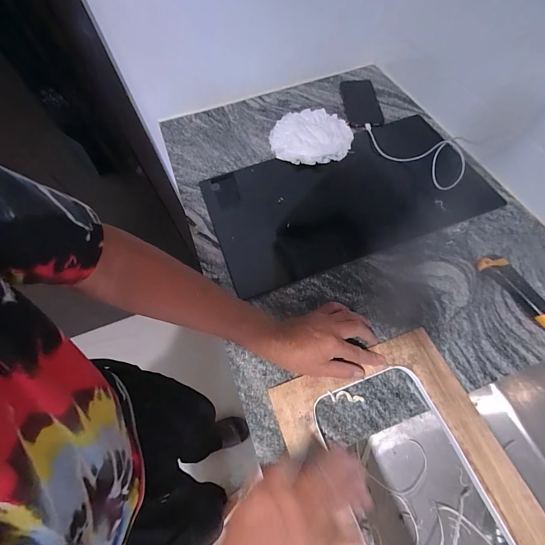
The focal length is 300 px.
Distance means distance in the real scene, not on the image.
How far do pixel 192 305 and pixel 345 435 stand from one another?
0.260 m

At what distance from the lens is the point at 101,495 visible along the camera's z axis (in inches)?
12.34

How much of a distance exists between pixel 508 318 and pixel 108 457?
55.5 cm

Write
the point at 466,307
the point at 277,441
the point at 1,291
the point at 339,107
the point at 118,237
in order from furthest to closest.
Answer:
the point at 339,107
the point at 466,307
the point at 277,441
the point at 118,237
the point at 1,291

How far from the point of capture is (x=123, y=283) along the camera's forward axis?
0.316m

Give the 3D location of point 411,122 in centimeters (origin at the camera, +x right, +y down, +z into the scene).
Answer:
(30.7, -33.2, 65.3)

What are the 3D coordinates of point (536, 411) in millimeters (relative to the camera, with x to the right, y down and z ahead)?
(494, 259, 553)

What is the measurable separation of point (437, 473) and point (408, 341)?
0.296 meters

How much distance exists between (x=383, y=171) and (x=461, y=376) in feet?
1.341

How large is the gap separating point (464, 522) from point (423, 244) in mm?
476

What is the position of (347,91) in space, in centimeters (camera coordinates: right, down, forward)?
(17.7, -42.8, 69.9)

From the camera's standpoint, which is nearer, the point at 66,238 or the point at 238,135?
the point at 66,238

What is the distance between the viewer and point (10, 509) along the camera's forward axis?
0.203m

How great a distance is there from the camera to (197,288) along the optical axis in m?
0.353

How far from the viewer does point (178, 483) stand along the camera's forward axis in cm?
52.6

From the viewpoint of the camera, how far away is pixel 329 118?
0.673 meters

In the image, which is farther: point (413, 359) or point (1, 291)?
point (413, 359)

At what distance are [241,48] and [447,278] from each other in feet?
2.123

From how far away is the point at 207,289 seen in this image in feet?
1.175

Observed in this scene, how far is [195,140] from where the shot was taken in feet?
2.189

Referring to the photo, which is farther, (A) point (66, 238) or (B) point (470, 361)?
(B) point (470, 361)

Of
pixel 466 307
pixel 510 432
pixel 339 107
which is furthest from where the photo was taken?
pixel 339 107

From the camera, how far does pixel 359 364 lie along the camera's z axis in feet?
1.334
